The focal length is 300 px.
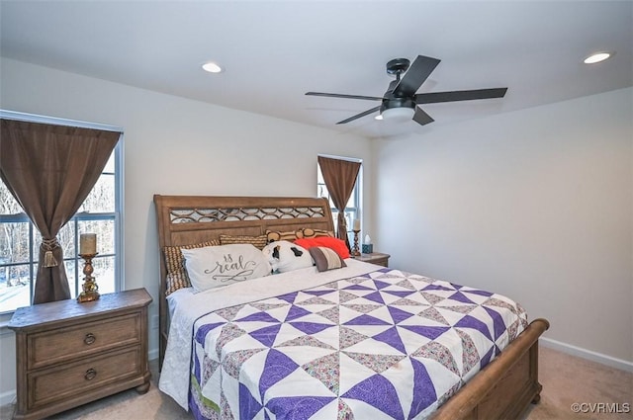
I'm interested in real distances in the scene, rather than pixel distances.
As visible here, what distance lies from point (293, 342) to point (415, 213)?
3.28 metres

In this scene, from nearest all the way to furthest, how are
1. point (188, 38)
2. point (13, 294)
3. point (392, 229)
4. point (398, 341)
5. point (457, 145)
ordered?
point (398, 341)
point (188, 38)
point (13, 294)
point (457, 145)
point (392, 229)

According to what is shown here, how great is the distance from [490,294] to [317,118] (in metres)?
2.62

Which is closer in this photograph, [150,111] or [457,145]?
[150,111]

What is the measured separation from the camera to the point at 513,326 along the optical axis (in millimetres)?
2039

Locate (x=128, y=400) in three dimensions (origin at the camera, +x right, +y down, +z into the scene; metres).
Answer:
(-1.41, 1.43, 2.25)

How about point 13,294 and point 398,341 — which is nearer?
point 398,341

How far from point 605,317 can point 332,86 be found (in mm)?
3390

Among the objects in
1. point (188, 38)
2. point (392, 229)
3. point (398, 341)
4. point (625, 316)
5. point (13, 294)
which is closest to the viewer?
point (398, 341)

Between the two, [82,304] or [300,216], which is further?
[300,216]

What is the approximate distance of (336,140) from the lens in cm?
440

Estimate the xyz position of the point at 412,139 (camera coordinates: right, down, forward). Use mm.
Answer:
(1405, -1023, 4379)

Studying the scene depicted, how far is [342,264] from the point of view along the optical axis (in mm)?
3143

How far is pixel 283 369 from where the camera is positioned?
131 cm

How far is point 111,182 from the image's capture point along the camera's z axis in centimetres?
274

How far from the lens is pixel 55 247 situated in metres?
2.32

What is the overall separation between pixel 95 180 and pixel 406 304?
2.66 m

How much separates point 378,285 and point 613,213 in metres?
2.36

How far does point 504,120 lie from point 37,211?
4.55 m

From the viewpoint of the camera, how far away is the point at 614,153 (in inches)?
110

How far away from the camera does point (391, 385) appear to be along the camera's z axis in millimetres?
1235

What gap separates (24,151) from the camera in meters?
2.22

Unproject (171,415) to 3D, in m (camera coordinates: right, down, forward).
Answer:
(-1.01, 1.44, 2.10)
